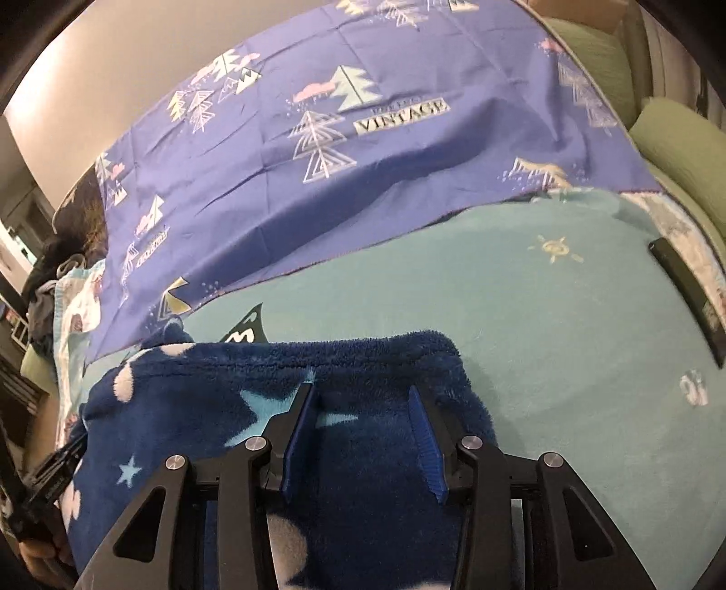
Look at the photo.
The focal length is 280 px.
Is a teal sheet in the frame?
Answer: Yep.
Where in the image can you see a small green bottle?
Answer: Not visible.
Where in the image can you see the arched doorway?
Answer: No arched doorway visible.
